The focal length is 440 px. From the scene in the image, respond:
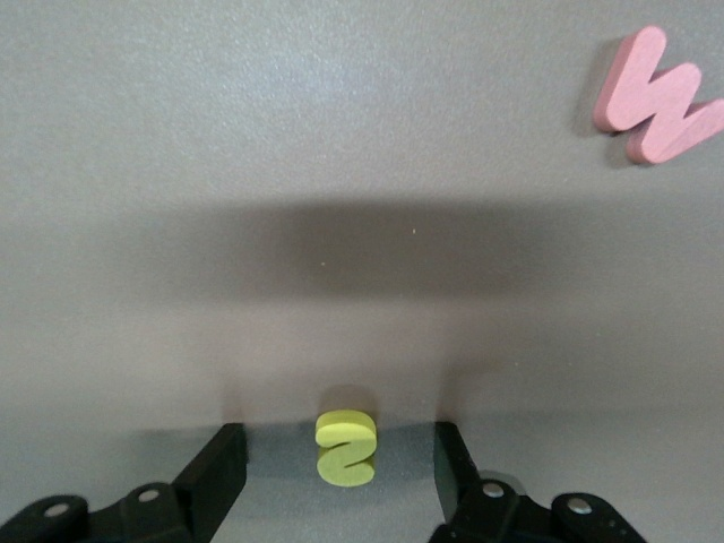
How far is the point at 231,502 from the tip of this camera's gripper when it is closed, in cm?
4.2

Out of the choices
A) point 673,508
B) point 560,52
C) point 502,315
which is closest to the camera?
point 560,52

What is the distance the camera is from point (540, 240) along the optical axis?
0.13 m

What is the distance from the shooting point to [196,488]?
0.384 ft

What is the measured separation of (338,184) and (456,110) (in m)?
0.04

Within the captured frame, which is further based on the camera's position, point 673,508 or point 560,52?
point 673,508

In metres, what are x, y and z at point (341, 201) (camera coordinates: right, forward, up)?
(-0.007, 0.126, 0.021)

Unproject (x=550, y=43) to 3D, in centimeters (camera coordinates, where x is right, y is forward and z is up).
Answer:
(4.9, 11.6, 6.2)

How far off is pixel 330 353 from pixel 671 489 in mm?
132

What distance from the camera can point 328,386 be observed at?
0.14 metres

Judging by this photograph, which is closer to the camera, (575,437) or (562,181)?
(562,181)

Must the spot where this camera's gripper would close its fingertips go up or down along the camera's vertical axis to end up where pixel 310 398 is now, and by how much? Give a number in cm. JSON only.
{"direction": "up", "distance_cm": 2.2}

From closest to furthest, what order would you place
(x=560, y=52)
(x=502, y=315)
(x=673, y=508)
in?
(x=560, y=52)
(x=502, y=315)
(x=673, y=508)

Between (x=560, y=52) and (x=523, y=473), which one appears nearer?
(x=560, y=52)

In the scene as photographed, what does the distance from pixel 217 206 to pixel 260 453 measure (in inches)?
3.29

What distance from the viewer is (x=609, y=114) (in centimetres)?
11.4

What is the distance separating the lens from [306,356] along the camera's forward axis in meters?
0.14

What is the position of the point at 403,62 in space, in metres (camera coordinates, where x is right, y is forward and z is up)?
(0.010, 0.116, 0.057)

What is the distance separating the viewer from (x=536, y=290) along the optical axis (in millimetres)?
134

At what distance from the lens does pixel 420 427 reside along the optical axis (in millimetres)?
147

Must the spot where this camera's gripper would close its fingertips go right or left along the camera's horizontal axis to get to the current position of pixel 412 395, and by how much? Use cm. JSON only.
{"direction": "right", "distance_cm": 2.6}

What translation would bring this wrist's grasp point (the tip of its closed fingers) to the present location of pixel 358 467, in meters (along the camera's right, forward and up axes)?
(0.008, -0.022, 0.000)

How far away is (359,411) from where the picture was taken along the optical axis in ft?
0.47

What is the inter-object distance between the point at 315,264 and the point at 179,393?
0.06m

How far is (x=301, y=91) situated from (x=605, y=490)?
0.550ft

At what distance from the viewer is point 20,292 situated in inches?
5.19

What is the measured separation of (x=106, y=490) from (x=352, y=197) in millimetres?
133
